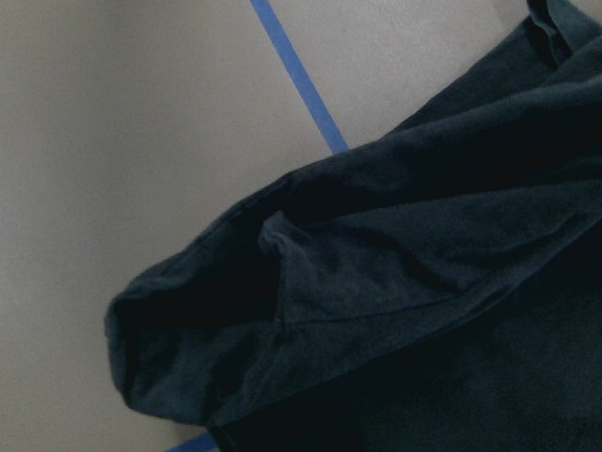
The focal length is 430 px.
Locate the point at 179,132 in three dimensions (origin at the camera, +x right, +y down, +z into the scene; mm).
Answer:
(-78, -58, 274)

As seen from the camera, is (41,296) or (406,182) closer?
(406,182)

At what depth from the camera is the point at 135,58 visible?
0.941 feet

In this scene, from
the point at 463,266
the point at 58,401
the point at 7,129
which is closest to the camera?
the point at 463,266

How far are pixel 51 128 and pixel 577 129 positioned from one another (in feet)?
1.031

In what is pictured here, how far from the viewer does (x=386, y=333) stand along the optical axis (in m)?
0.212

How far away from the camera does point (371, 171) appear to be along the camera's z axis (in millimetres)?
224

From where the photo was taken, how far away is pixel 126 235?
27.2 cm

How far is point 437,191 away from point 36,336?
0.258m

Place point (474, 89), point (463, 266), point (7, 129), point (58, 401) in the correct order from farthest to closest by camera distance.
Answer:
point (7, 129), point (58, 401), point (474, 89), point (463, 266)

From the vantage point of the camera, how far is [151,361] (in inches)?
8.91

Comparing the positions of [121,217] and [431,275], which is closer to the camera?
[431,275]

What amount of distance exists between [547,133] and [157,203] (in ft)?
0.726

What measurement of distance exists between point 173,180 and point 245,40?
9.9 cm

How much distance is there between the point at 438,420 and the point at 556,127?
0.157 m

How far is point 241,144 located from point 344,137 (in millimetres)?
63

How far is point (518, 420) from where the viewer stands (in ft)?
0.715

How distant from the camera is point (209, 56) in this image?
0.911ft

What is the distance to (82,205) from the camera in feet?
0.917

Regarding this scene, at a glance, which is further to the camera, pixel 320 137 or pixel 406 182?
pixel 320 137

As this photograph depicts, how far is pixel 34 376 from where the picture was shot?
270 millimetres

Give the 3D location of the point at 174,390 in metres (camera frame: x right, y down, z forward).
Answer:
(-0.065, 0.084, 0.220)

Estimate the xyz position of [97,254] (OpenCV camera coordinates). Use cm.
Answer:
(-12.9, 1.9, 27.3)
